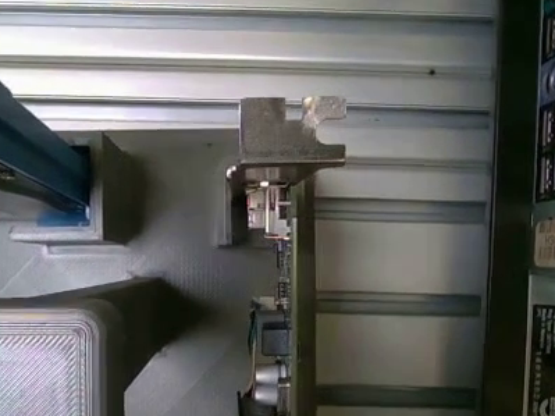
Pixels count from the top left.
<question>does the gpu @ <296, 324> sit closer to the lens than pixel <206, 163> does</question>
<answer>Yes</answer>
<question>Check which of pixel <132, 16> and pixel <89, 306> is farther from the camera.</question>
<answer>pixel <132, 16></answer>
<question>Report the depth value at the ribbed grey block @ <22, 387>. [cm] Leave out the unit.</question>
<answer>8.1</answer>
